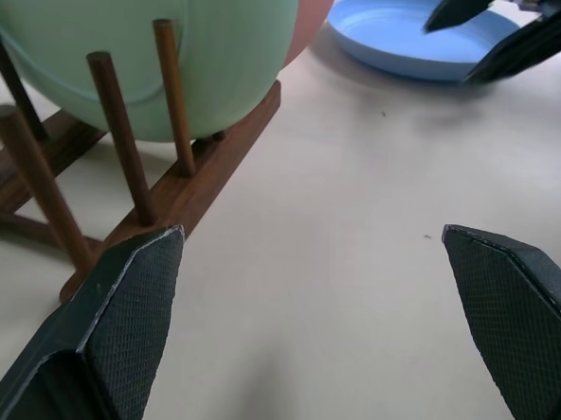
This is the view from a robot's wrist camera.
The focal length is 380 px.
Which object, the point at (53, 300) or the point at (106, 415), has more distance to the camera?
the point at (53, 300)
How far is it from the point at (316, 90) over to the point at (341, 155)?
approximately 88 millimetres
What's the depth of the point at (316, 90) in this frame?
approximately 317 millimetres
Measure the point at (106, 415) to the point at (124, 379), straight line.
approximately 6 millimetres
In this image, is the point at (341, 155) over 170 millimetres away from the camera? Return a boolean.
true
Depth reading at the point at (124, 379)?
approximately 65 millimetres
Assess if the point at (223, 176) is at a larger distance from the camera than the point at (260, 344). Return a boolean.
true
